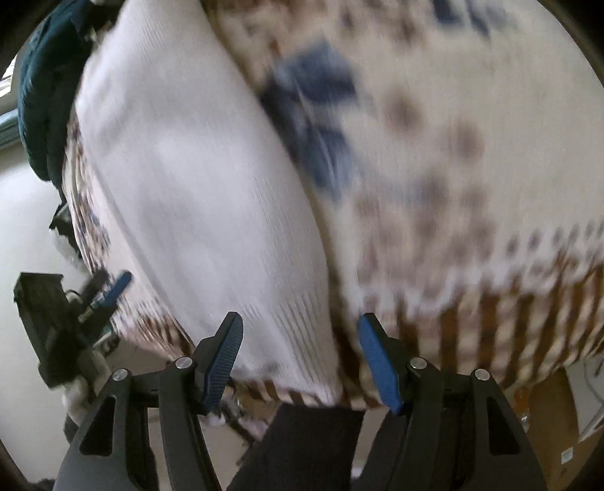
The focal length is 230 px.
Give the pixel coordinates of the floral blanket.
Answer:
(453, 150)

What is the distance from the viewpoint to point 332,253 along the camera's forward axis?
0.173 meters

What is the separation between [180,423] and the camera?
4.8 cm

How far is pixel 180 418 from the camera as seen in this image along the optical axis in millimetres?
50

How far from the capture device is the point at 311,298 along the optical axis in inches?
6.71

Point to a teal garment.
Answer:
(41, 94)

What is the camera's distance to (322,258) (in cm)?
17.2

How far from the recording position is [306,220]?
158mm

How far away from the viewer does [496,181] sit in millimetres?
102

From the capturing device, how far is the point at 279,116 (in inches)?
5.68
